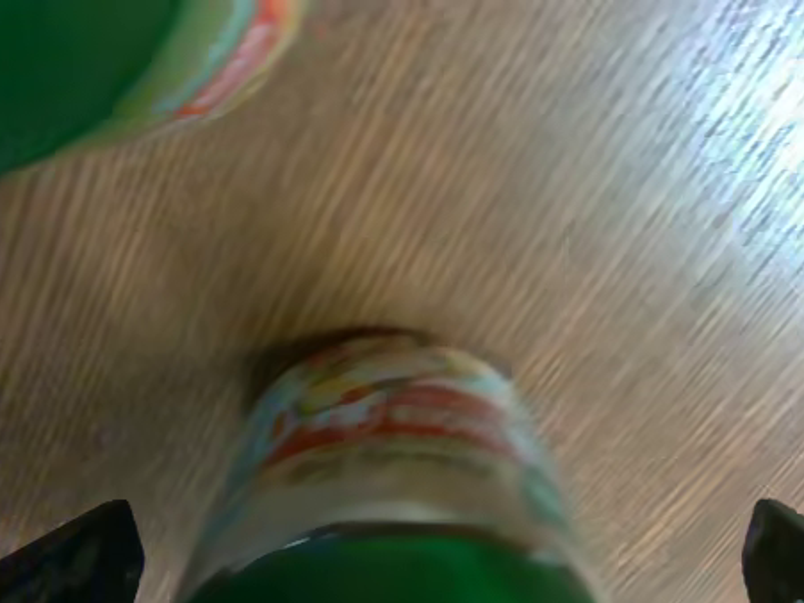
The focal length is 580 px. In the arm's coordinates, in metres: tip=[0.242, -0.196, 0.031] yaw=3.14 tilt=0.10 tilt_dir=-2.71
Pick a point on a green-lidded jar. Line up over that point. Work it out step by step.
Green-lidded jar: at (393, 448)
Where the gripper would land: (433, 402)
Gap right in the picture ≈ -0.008 m
Gap up in the picture ≈ 0.020 m, after correcting for the viewing angle (in raw pixels, the point is below the landing spot)
Picture right, in the arm's axes = (cos(yaw), sin(yaw)) = (cos(3.14), sin(3.14)) = (-1.000, 0.002)
Picture up, in the arm's axes = (-sin(yaw), cos(yaw)) = (-0.002, -1.000)
Move = gap right × picture right + gap up × picture up = -0.008 × (-1.000, 0.002) + 0.020 × (-0.002, -1.000) = (0.008, -0.020) m
Goal = tip + move = (0.242, -0.196) + (0.008, -0.020) = (0.250, -0.216) m
Length of the move = √(0.008² + (-0.020)²) = 0.022 m
Lined up already (within 0.02 m)? 0.022 ≥ 0.02, so no
